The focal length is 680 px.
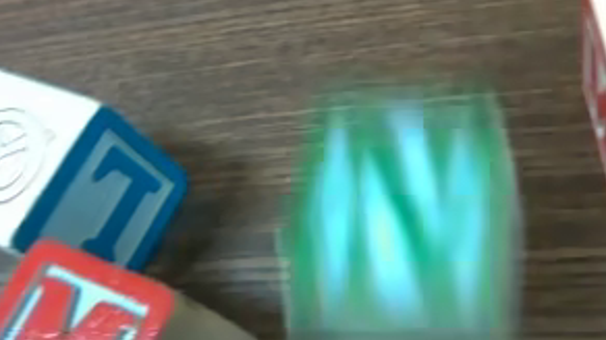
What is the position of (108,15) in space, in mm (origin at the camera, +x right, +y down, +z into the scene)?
(-48, -38, 185)

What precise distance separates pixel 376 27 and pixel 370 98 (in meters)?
0.018

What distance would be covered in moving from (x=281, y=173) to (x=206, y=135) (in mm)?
22

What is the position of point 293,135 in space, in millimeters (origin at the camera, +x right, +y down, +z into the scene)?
(-1, -7, 146)

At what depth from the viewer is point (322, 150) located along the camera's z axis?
14.2 cm

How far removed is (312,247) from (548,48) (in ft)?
0.205

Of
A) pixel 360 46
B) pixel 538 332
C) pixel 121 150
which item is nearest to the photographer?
pixel 538 332

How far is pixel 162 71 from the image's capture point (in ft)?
0.553

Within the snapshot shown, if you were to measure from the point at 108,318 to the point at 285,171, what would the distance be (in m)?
0.051

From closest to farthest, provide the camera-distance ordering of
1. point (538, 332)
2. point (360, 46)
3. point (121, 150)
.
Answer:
1. point (538, 332)
2. point (121, 150)
3. point (360, 46)

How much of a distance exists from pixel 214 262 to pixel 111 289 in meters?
0.035

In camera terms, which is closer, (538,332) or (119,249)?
(538,332)

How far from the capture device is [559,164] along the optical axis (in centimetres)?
12.1

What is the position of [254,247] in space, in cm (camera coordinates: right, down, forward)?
(-0.9, 1.6, 13.6)

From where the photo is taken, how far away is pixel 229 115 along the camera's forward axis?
15.5cm

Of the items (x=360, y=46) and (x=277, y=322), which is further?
(x=360, y=46)

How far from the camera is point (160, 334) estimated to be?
3.90 inches

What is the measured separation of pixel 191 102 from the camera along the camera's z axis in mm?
161

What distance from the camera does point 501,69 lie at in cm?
13.5

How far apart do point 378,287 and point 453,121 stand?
37 mm

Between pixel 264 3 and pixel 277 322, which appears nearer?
pixel 277 322

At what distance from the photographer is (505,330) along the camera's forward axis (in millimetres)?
110

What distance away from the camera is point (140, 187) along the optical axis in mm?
136
